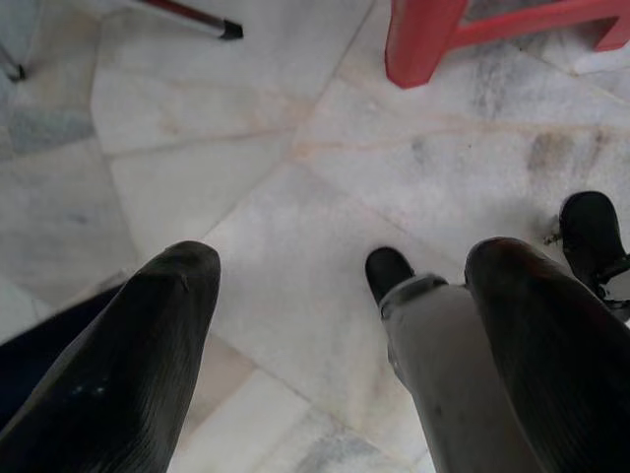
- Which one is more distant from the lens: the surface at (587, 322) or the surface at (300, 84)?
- The surface at (300, 84), I'd say.
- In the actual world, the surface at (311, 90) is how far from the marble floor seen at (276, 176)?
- They're about 14.5 cm apart.
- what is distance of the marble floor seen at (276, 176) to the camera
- It's roughly 63.3 cm from the lens.
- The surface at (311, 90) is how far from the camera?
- Its depth is about 62.1 cm.
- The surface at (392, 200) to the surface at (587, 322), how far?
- 56.1 cm
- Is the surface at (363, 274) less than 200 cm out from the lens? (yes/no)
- Yes.
